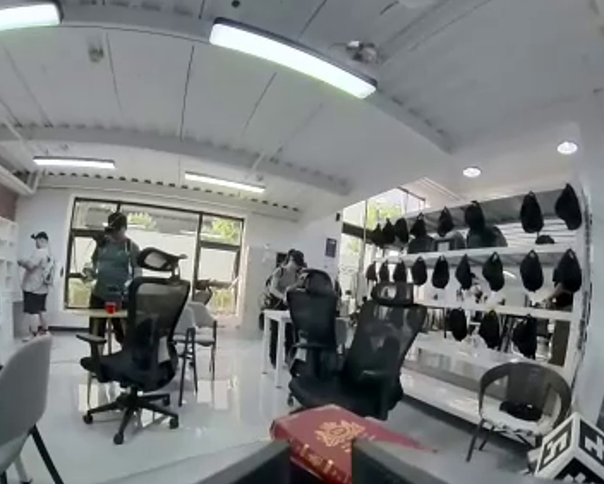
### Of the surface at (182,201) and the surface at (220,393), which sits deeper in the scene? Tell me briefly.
The surface at (182,201), it's more distant.

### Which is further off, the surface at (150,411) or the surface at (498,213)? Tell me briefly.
That's the surface at (498,213).

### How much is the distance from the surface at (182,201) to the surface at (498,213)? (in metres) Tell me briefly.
Around 4.71 m.

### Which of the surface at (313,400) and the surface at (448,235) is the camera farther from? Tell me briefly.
The surface at (448,235) is deeper.

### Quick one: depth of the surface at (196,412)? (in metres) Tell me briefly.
Close to 1.58 m.

